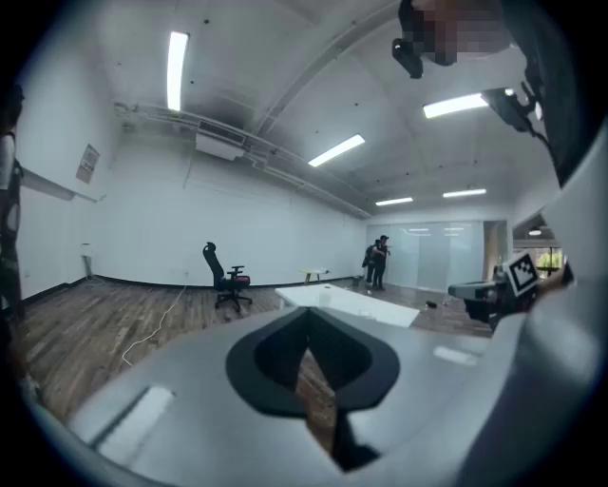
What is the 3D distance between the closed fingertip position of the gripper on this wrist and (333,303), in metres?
0.83

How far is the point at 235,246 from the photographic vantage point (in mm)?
2781

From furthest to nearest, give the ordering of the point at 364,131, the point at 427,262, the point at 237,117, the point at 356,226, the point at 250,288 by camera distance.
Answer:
1. the point at 356,226
2. the point at 427,262
3. the point at 250,288
4. the point at 364,131
5. the point at 237,117

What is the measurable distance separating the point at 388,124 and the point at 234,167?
317.4cm

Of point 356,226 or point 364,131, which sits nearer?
point 364,131

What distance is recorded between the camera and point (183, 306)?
1.61m

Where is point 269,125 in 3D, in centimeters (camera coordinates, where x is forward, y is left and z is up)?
(222.3, 68.1, 216.5)

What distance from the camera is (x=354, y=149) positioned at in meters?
2.95

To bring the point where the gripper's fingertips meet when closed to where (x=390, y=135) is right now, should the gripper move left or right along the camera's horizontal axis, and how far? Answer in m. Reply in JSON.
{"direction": "right", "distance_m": 1.741}

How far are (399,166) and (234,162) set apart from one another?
415.3 centimetres

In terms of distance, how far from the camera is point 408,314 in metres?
0.68

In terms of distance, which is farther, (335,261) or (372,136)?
(335,261)

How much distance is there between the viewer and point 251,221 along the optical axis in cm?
297.3

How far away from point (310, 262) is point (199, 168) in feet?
11.32

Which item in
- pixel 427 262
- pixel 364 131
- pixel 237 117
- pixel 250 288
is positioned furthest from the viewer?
pixel 427 262

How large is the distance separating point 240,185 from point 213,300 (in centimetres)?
229.1

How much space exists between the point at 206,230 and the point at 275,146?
1985 millimetres

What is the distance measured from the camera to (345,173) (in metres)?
4.11

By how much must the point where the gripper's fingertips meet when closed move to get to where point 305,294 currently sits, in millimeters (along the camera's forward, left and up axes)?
(874, 11, -324)

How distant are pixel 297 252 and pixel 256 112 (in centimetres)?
313.5

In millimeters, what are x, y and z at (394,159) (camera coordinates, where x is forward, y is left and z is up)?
(3062, -2269, 2094)

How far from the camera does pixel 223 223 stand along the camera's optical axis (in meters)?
2.62

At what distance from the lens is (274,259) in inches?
132.20

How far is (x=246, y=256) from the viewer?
9.642 ft

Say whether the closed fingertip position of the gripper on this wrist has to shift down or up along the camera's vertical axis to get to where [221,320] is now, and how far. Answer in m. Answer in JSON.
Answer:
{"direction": "down", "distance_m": 0.963}

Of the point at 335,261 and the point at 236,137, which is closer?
the point at 236,137

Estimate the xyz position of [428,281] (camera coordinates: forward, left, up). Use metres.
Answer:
(3.637, -3.854, -1.254)
